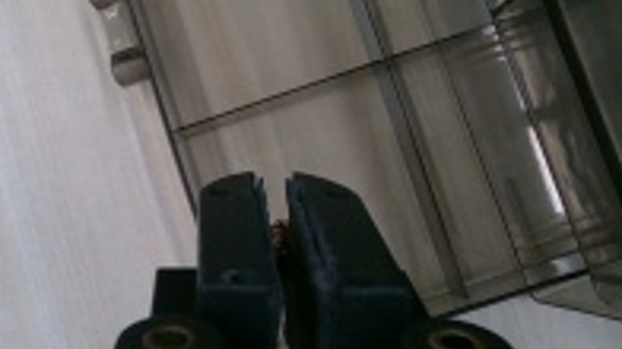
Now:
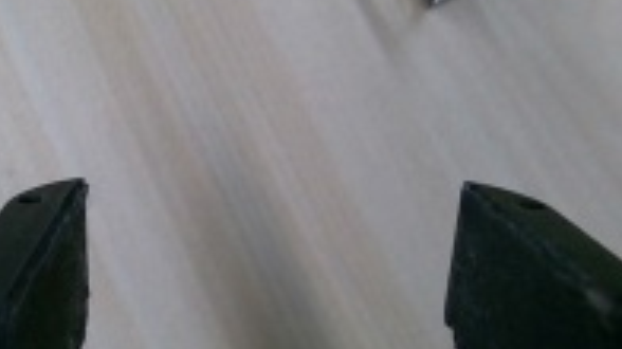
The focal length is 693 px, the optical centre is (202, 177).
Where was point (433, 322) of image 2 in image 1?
out of view
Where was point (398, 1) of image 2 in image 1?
out of view
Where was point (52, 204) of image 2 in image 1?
on the gripper
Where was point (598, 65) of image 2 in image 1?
out of view
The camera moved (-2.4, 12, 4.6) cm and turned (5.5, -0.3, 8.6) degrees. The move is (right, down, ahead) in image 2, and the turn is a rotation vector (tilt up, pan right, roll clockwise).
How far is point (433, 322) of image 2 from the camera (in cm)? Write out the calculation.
Match in image 1: out of view, so can't triangulate
Depth: about 15.3 cm
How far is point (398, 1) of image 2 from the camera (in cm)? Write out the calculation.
Match in image 1: out of view, so can't triangulate
Depth: about 16.4 cm
